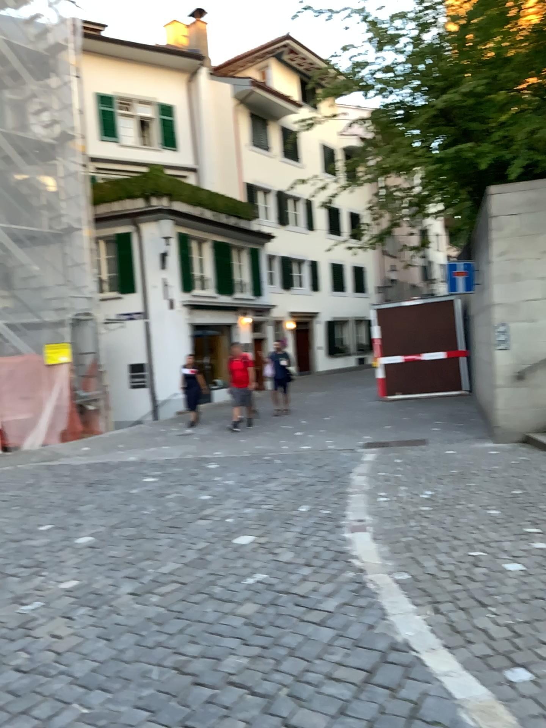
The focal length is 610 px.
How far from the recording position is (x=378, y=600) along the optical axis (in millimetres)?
3400

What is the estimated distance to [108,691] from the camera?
263 centimetres

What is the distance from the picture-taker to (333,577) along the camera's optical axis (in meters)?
3.80

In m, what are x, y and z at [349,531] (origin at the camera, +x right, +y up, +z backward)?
(0.60, -1.35, -4.68)

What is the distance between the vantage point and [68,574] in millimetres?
4105

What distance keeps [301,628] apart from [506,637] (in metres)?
0.98

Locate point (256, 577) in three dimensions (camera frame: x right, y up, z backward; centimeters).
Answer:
(-10, -141, -387)

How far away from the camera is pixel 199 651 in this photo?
293cm

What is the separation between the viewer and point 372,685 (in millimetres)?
2557

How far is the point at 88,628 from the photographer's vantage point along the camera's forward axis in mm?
3254

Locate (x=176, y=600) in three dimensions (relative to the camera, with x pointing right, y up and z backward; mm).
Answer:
(-560, -1433, -3568)

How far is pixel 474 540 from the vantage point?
165 inches

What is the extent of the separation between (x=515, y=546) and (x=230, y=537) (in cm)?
207

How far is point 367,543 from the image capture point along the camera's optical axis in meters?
4.39
